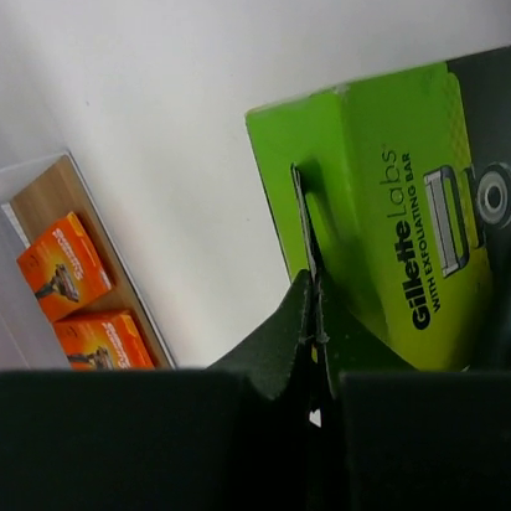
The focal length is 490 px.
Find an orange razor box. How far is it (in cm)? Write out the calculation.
Pixel: (61, 266)
Endpoints: (43, 233), (83, 305)
Span in pixels = √((83 − 43)² + (305 − 233)²) = 82 px
True span ≈ 9.9 cm
Distance = focal length × true span / span in pixels = 490 × 9.9 / 82 = 59.2 cm
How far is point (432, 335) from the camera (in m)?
0.145
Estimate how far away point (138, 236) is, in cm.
53.5
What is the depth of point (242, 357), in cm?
8.3
